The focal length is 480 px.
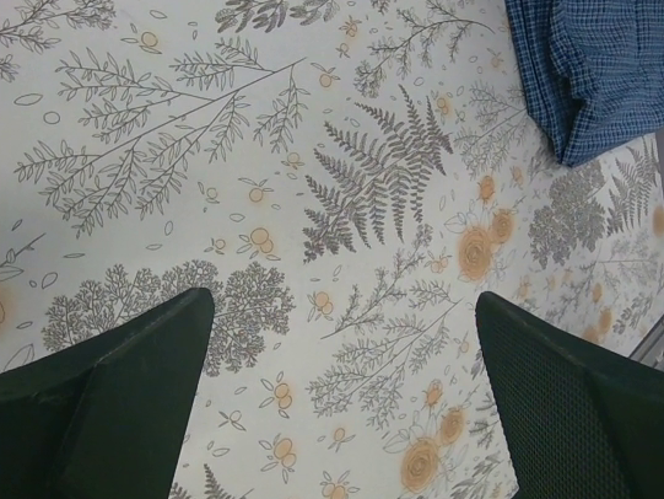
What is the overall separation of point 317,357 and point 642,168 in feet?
1.61

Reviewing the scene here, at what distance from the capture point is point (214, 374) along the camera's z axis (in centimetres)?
27.2

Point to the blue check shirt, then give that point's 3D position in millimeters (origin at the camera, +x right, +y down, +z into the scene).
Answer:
(600, 42), at (259, -200, 450)

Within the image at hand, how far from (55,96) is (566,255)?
0.45 m

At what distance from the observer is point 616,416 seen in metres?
0.07

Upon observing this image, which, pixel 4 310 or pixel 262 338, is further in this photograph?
pixel 262 338

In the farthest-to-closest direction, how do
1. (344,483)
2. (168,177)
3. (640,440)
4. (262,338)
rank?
(344,483), (262,338), (168,177), (640,440)

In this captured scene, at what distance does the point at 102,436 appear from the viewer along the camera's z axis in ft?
0.28

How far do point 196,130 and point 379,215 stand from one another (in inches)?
5.35

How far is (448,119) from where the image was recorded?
0.37m

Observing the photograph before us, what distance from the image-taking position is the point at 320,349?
31.2 centimetres

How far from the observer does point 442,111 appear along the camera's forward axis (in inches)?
14.38

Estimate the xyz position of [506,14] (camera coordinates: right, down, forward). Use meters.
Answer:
(0.149, -0.201, 0.403)

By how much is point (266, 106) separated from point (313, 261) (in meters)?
0.10

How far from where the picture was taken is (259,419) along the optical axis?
0.950 feet

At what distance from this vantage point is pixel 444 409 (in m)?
0.38

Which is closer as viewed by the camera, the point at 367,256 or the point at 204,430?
the point at 204,430

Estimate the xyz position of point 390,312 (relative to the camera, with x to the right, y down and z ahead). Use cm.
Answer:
(4.2, 4.5, 34.5)
